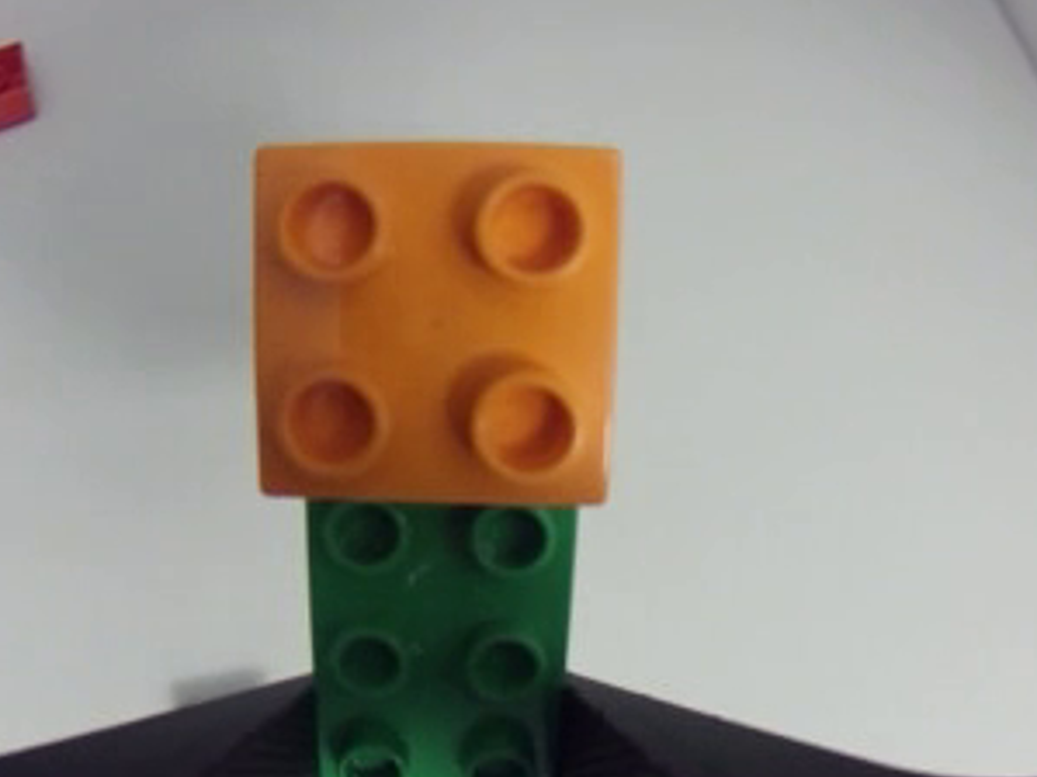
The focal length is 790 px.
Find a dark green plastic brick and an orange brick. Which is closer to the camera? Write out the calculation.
Dark green plastic brick: pixel (438, 598), depth: about 9.2 cm
Orange brick: pixel (435, 327), depth: about 6.9 cm
Comparison: 6.9 < 9.2
Answer: orange brick
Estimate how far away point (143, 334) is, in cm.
26.5
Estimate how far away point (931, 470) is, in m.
0.333
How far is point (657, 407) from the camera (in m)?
0.304
